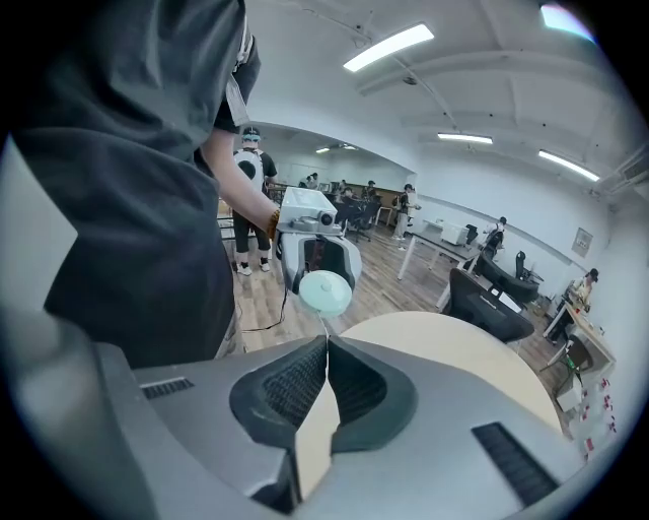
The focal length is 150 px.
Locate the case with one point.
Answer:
(326, 294)

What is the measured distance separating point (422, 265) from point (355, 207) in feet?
5.96

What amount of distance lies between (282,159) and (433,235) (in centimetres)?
487.2

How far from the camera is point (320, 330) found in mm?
1306

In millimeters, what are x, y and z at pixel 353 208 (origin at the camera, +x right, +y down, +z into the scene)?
(444, -919, 2539)

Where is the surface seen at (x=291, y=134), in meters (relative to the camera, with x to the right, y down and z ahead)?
(-1.173, -4.158, 4.097)

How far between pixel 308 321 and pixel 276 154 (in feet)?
17.07

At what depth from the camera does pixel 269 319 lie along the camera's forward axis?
4.330 ft

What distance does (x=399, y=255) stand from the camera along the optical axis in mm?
3149

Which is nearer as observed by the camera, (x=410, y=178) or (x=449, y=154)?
(x=449, y=154)

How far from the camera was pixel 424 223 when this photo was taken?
172.08 inches

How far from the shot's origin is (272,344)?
1.10 metres

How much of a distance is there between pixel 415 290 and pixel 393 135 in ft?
12.71

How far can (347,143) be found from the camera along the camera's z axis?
2812 millimetres

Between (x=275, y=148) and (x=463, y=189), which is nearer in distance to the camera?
(x=463, y=189)

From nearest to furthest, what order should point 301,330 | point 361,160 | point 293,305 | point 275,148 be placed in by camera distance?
point 301,330, point 293,305, point 275,148, point 361,160

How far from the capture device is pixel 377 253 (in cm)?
306.4

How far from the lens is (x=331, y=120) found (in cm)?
237.8
